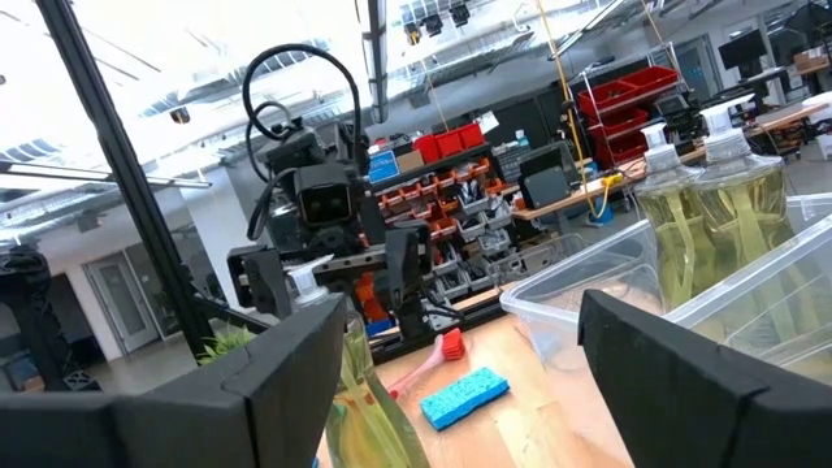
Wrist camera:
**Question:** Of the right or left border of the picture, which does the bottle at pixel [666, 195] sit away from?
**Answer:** left

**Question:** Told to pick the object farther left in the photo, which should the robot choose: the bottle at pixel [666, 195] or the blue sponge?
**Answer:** the blue sponge

